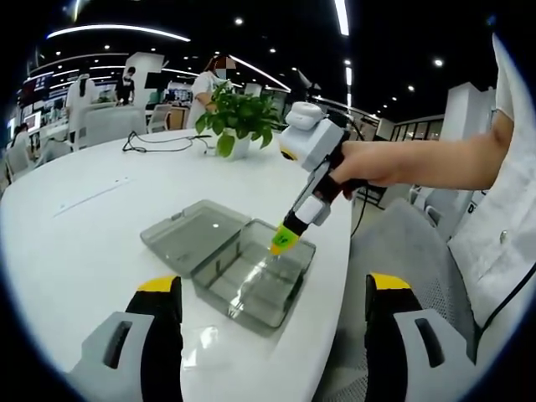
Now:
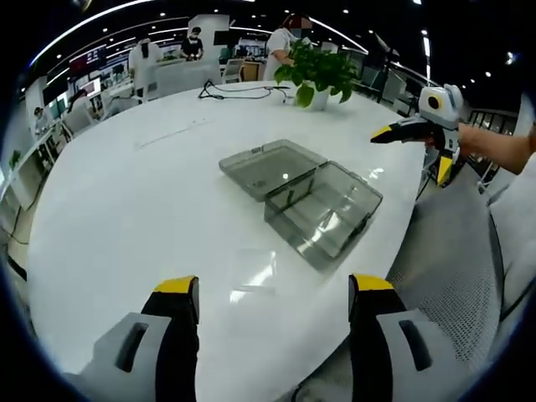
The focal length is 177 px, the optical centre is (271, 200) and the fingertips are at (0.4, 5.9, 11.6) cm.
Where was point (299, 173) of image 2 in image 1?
[223, 240]
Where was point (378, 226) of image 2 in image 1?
[315, 278]
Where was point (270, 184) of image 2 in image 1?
[194, 258]
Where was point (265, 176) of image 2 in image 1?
[189, 247]
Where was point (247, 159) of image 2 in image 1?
[168, 227]
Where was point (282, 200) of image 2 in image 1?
[210, 272]
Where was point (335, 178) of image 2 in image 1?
[263, 236]
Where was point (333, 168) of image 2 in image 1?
[259, 226]
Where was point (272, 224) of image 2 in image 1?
[205, 299]
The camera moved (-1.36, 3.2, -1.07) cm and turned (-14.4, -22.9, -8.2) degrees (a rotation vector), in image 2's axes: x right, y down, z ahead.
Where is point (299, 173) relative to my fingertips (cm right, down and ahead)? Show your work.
In image 1: (223, 240)
Lens distortion: too large to triangulate
Estimated depth ~ 29.4 cm
Right of the camera = (x - centre x) * depth / focal length = (299 - 271) * 29.4 / 177 = 4.7 cm
Down from the camera = (y - centre y) * depth / focal length = (173 - 200) * 29.4 / 177 = -4.5 cm
Offset = (right, down, depth) - fingertips = (4.7, -4.5, 29.4) - (0.4, 5.9, 11.6) = (4.3, -10.4, 17.8) cm
Between the fingers? no
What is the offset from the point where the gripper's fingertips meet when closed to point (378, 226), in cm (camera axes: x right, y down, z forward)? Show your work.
In image 1: (315, 278)
Lens distortion: too large to triangulate
Estimated depth ~ 26.6 cm
Right of the camera ~ 18.6 cm
Down from the camera ~ 4.6 cm
Offset = (right, down, depth) - fingertips = (18.6, 4.6, 26.6) - (0.4, 5.9, 11.6) = (18.2, -1.3, 15.0) cm
Between the fingers? no
